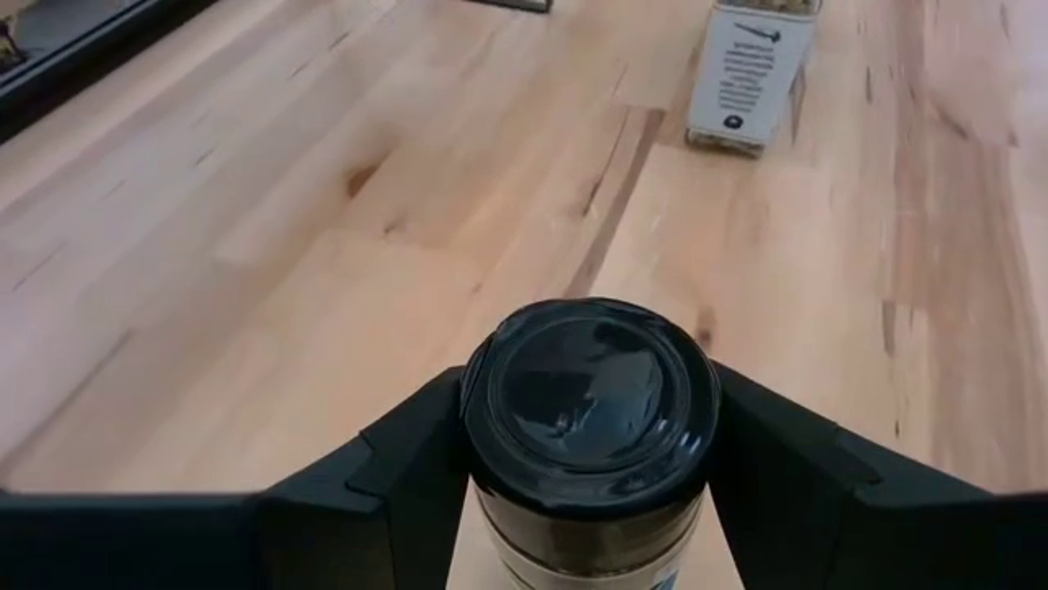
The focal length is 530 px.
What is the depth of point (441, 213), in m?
0.26
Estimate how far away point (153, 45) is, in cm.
36.7
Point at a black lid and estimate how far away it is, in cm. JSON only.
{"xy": [591, 392], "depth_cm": 8.7}
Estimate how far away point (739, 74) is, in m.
0.24
